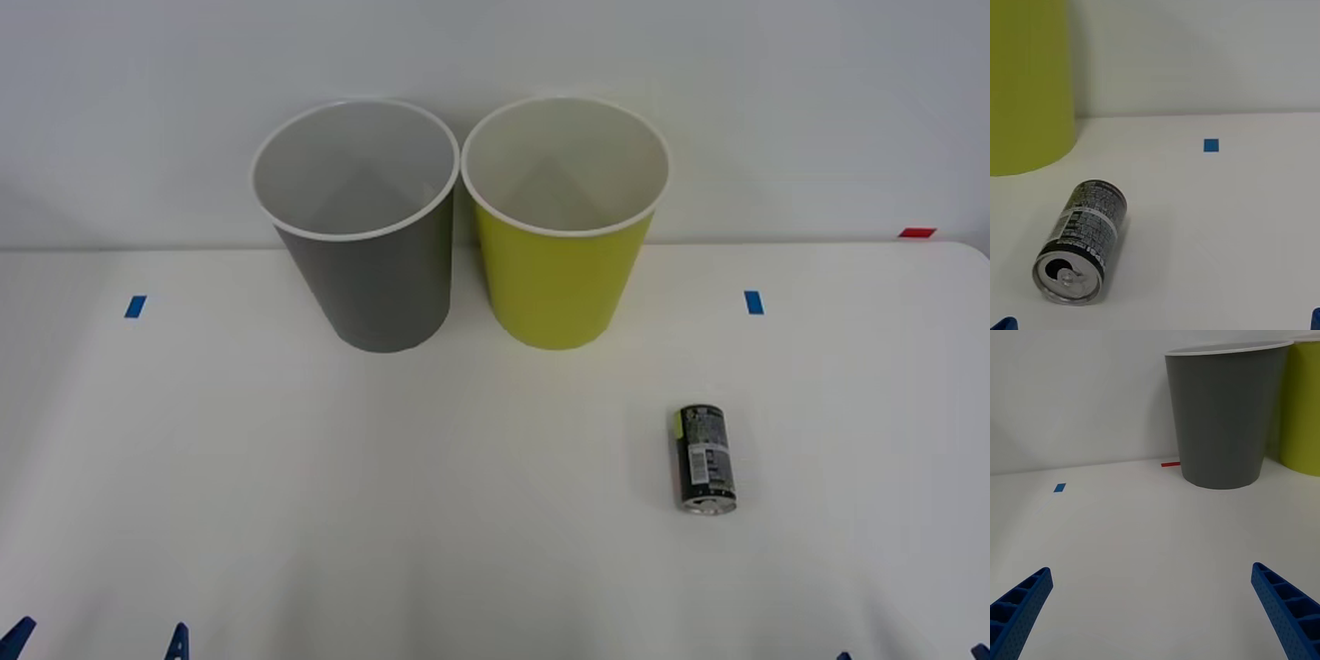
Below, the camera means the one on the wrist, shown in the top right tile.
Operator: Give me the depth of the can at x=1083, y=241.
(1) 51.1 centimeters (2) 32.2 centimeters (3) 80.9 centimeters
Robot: 2
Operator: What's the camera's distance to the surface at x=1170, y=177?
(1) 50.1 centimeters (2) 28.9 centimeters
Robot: 1
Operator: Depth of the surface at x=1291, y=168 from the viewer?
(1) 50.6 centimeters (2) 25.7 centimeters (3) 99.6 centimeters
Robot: 1
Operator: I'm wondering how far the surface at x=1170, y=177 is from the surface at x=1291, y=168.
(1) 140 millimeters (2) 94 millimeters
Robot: 1
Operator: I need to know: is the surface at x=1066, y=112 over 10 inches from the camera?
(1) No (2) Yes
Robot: 2
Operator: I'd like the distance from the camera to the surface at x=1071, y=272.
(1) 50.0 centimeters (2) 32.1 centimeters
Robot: 2
